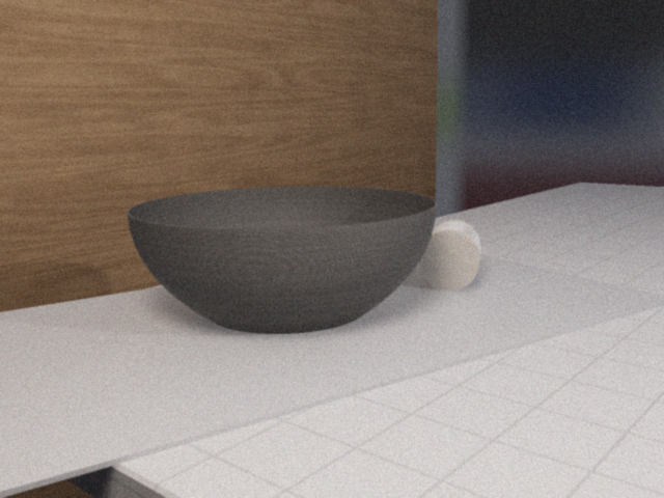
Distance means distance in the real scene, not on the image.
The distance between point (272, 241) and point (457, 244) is 21.8 centimetres.
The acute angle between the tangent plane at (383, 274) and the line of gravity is 29 degrees.
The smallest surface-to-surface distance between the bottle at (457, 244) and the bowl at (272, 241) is 2.0 centimetres.
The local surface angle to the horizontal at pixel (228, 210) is 78 degrees.
